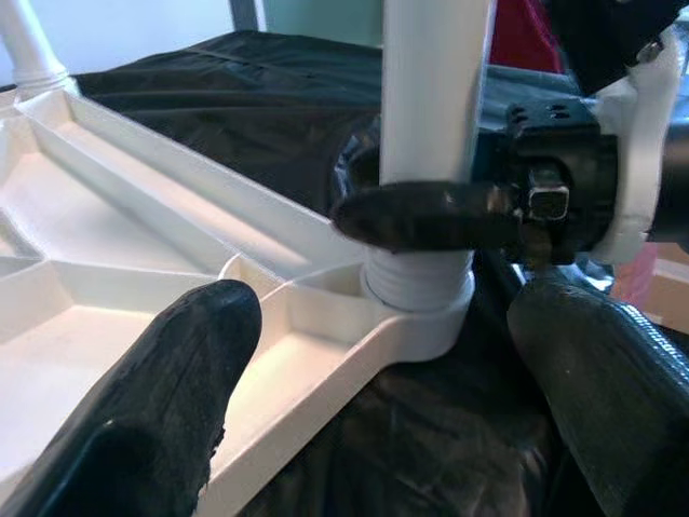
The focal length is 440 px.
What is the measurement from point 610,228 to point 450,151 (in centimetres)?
6.3

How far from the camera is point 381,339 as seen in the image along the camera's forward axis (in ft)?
0.579

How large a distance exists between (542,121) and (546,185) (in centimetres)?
2.5

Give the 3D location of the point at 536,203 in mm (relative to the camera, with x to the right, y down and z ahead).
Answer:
(65, -19, 147)

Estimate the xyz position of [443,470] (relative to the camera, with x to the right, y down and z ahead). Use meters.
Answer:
(0.034, 0.073, 0.150)

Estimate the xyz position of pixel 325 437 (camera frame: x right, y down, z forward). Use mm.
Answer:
(-7, 67, 163)

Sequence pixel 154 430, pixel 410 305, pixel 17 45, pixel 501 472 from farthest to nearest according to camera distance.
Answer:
1. pixel 17 45
2. pixel 410 305
3. pixel 501 472
4. pixel 154 430

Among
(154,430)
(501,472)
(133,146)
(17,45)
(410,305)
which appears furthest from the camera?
(17,45)

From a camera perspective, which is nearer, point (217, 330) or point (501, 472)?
point (217, 330)

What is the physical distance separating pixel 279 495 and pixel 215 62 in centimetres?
59.3

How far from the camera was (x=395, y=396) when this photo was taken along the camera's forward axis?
0.176 m

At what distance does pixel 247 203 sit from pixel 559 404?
0.214 metres

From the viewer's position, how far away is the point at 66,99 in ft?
1.455

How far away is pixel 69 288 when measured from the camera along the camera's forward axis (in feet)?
0.680

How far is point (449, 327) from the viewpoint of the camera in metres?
0.189

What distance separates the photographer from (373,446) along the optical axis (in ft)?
0.523

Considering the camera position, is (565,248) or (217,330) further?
(565,248)

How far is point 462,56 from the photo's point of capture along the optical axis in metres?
0.147

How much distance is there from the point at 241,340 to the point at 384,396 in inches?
4.03

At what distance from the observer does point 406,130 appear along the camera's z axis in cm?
16.3

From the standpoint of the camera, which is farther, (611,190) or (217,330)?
(611,190)

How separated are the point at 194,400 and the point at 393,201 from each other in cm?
10.5

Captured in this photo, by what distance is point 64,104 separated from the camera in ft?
1.462
